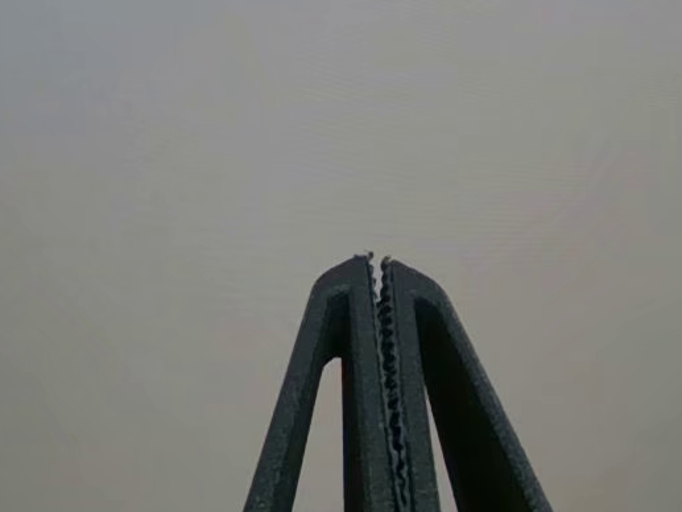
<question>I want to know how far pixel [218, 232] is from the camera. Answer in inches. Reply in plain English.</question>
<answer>Along the camera's viewing axis, pixel [218, 232] is 21.4 inches out.</answer>
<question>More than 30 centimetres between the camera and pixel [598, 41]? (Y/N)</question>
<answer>Y</answer>
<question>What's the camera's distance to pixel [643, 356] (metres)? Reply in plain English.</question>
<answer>The depth of pixel [643, 356] is 0.625 metres.</answer>
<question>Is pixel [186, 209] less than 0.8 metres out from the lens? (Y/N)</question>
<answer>Y</answer>
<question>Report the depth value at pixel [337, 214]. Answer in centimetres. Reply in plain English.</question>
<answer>The depth of pixel [337, 214] is 54.4 centimetres.</answer>
